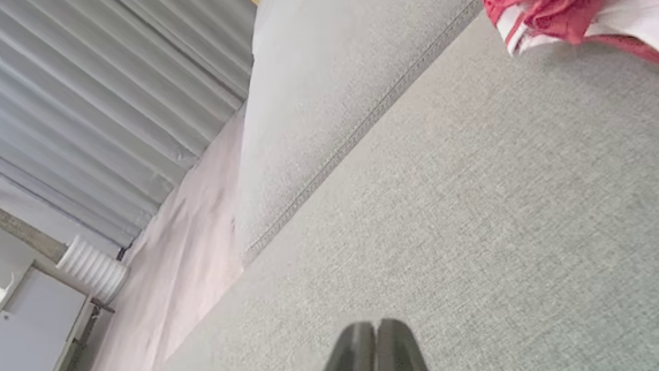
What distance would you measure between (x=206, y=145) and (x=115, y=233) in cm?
97.9

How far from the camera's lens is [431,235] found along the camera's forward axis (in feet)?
0.856

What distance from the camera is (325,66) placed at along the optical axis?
2.419ft

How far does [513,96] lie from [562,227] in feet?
0.339

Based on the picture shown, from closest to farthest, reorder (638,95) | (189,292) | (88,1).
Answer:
(638,95), (189,292), (88,1)

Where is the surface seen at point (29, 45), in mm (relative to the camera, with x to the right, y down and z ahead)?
(-1777, -811, 3677)

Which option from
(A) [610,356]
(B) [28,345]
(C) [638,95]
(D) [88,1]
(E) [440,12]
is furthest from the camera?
(D) [88,1]

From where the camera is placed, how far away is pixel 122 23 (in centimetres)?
367.5

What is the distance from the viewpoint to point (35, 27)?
3.636 metres

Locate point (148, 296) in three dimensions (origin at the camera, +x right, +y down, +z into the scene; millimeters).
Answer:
(-852, 523, 2676)

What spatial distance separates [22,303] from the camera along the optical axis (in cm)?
276.9

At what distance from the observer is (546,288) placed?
0.617 feet

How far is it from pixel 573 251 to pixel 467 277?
0.046 m

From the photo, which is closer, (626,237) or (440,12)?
(626,237)

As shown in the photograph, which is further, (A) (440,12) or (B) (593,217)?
(A) (440,12)

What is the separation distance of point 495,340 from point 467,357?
13mm

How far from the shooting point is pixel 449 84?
36.3 centimetres

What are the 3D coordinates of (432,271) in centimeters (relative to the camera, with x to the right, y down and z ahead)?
(4.5, 3.7, 24.3)

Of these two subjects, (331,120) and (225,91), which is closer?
(331,120)

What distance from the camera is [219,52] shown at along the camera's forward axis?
12.380ft

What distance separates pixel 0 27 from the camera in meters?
3.619

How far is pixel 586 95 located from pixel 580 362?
0.405 ft

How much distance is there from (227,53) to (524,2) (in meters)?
3.689
